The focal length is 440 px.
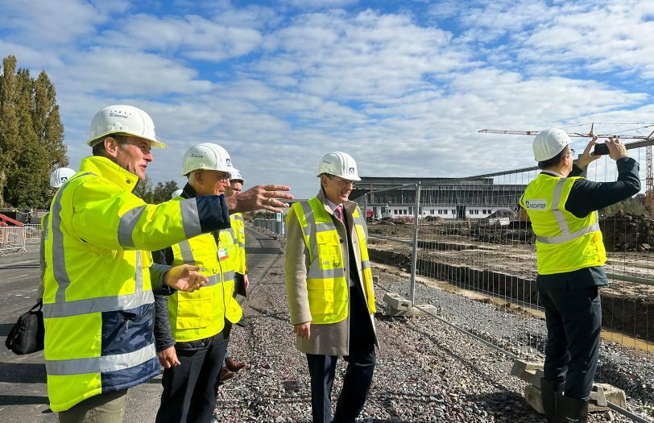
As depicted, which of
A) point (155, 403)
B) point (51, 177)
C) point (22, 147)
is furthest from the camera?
point (22, 147)

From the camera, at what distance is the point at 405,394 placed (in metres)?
4.24

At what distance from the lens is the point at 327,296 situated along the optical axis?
10.4 feet

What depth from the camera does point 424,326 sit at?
274 inches

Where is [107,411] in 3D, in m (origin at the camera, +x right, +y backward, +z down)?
(-0.94, -1.87, 0.85)

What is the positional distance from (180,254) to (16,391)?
3.33 m

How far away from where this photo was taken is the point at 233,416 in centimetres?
383

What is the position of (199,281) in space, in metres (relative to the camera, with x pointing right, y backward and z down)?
(-0.62, -2.12, 0.34)

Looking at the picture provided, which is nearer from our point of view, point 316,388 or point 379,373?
point 316,388

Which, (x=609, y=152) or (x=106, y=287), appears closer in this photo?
(x=106, y=287)

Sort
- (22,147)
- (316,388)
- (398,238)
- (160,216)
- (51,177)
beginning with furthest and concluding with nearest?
(22,147) > (398,238) > (51,177) > (316,388) > (160,216)

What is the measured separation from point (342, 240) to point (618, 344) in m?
6.63

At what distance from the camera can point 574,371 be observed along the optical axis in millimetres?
3176

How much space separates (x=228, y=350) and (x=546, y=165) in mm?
4540

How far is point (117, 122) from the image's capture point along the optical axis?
2.08 metres

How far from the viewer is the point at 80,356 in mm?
1809

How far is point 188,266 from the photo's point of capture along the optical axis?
6.95 feet

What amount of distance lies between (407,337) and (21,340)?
200 inches

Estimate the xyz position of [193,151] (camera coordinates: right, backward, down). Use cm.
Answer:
(-91, -299, -41)

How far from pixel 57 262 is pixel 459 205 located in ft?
17.2

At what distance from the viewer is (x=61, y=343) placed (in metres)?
1.82

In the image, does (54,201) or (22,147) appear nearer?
(54,201)

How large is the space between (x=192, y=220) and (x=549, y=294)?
117 inches
